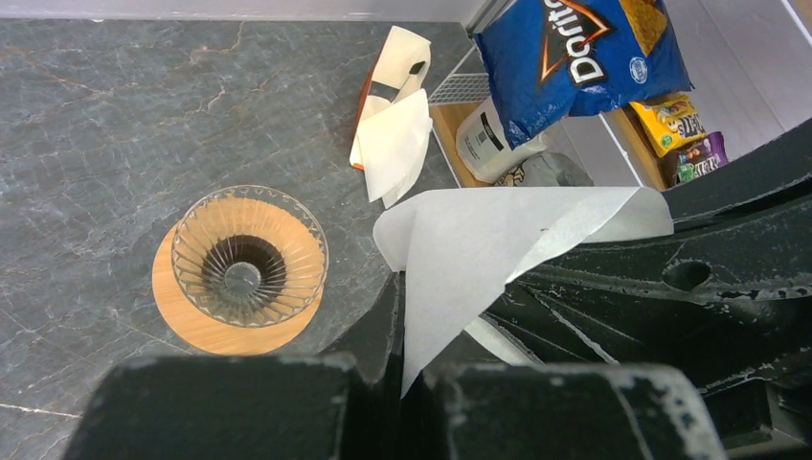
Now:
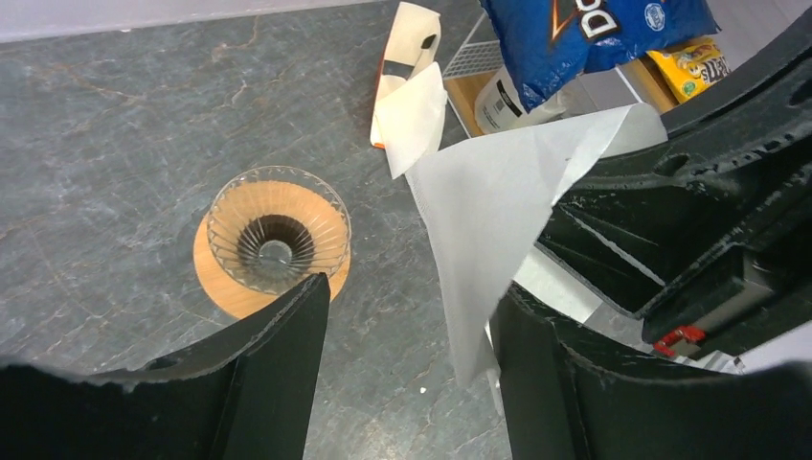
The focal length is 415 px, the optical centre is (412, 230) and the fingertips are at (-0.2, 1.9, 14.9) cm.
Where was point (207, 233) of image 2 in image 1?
[170, 253]
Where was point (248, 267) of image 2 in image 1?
[212, 292]
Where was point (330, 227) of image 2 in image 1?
[306, 254]
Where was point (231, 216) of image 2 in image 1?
[198, 234]
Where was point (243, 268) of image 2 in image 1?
[207, 294]
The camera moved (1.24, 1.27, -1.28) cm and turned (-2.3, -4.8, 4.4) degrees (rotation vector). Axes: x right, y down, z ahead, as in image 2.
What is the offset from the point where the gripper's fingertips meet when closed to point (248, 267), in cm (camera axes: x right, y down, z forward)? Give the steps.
Match in image 1: (212, 292)
Lens distortion: small
With the camera's turn undone = (212, 292) rotated by (2.3, 4.8, -4.4) degrees = (259, 286)
Disparity in y = 286 - 267 = 19 px
Pixels from centre = 286 - 230 = 56 px
Depth = (focal length * move down - pixels from centre * move ahead) / disparity = (415 * 1.27 - 56 * (-1.28)) / 19 = (527.05 - (-71.68)) / 19 = 598.73 / 19 = 31.5 cm
Right of the camera = (x - centre x) * depth / focal length = (248 - 412) * 31.5 / 415 = -12.4 cm
Down from the camera = (y - centre y) * depth / focal length = (267 - 230) * 31.5 / 415 = 2.8 cm
From the fingertips = (right, down, depth) - fingertips = (-12.4, 2.8, 31.5) - (-0.2, 1.9, 14.9) = (-12.2, 0.9, 16.6) cm
Between the fingers? no
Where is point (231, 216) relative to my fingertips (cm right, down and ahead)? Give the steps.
Match in image 1: (198, 234)
Lens distortion: small, but there's too little parallax to triangulate reliably
Depth by eye ~ 32.4 cm
Right of the camera = (x - centre x) * depth / focal length = (231 - 412) * 32.4 / 415 = -14.1 cm
Down from the camera = (y - centre y) * depth / focal length = (216 - 230) * 32.4 / 415 = -1.1 cm
From the fingertips = (right, down, depth) - fingertips = (-14.1, -1.1, 32.4) - (-0.2, 1.9, 14.9) = (-13.9, -3.0, 17.5) cm
Between the fingers? no
